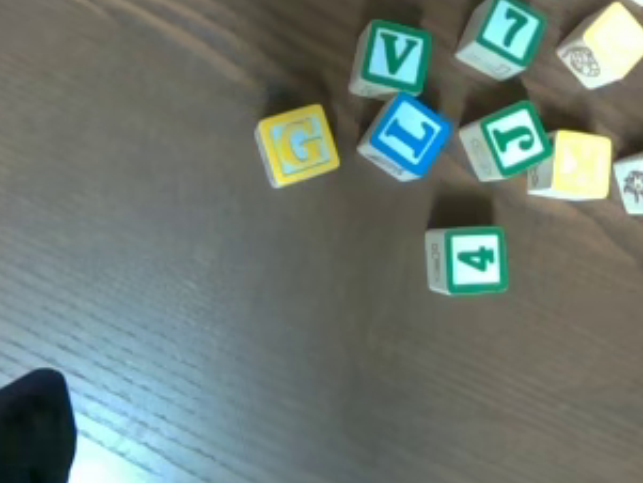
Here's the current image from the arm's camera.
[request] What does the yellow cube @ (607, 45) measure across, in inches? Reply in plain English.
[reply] The width across the yellow cube @ (607, 45) works out to 1.6 in.
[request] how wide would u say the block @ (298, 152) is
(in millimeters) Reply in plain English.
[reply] For the block @ (298, 152), the width is 32 mm.
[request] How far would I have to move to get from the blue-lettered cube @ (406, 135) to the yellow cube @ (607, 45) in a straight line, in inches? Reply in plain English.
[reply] The blue-lettered cube @ (406, 135) and the yellow cube @ (607, 45) are 4.6 in apart.
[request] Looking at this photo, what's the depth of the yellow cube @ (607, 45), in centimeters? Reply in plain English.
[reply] The z-distance from the camera to the yellow cube @ (607, 45) is 34.9 cm.
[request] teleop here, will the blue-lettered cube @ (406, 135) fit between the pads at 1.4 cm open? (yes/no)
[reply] no
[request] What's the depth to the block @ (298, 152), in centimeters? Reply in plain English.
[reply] The camera is separated from the block @ (298, 152) by 31.0 cm.
